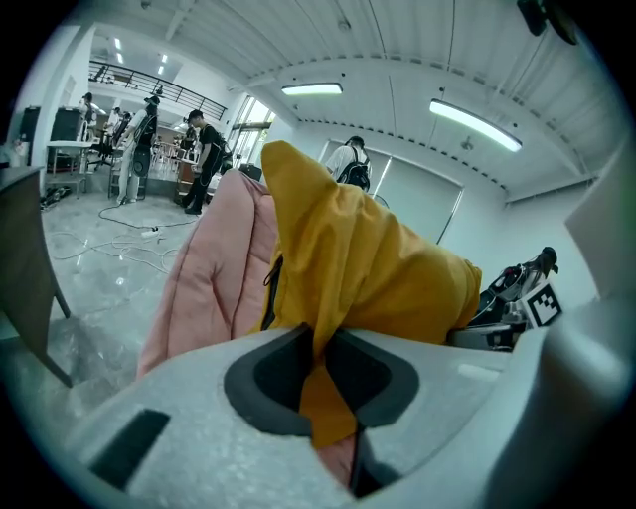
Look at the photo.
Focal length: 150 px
Taking the spot at pixel column 252, row 298 as the reference, the spot at pixel column 410, row 170 is farther away by two hundred forty-four centimetres.
A straight line from the spot at pixel column 209, row 223 to the spot at pixel column 252, row 298 would be twenty-four centimetres long.
Looking at the spot at pixel column 311, row 128 and the spot at pixel column 219, row 249, the one further back is the spot at pixel column 311, row 128.
